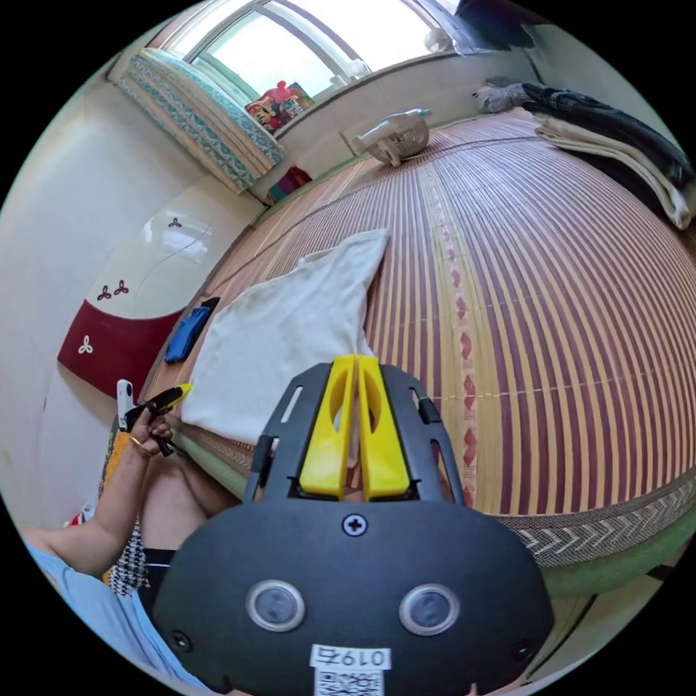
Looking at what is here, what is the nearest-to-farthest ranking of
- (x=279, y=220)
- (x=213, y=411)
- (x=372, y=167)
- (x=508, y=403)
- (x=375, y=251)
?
(x=508, y=403) < (x=375, y=251) < (x=213, y=411) < (x=372, y=167) < (x=279, y=220)

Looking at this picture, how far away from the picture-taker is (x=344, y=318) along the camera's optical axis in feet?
1.148

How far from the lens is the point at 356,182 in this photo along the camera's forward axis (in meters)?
0.938

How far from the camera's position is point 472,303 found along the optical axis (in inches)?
9.74

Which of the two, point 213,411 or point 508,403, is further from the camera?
point 213,411

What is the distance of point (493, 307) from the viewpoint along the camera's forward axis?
0.226m

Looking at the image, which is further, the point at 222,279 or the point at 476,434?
the point at 222,279

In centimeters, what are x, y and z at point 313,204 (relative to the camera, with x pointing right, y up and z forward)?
(-20.7, 83.8, 110.4)

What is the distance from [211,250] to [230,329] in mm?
1710

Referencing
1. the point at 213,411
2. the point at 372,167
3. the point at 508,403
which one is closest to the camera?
the point at 508,403

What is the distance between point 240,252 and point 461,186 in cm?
187.2

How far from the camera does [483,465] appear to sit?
0.156m

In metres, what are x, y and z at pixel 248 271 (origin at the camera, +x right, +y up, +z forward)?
(-0.535, 0.414, 1.057)

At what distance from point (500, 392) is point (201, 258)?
2.335 m

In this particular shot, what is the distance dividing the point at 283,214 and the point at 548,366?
1935mm

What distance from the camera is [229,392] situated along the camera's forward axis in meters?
0.499

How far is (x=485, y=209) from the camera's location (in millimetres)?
319

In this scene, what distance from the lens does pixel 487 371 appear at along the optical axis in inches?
7.80

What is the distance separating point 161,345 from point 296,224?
1.374 meters

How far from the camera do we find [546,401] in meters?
0.145

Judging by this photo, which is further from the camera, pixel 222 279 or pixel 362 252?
pixel 222 279

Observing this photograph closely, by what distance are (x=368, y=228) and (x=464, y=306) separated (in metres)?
0.389

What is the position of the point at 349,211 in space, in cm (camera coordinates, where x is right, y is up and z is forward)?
(0.2, 48.1, 68.0)
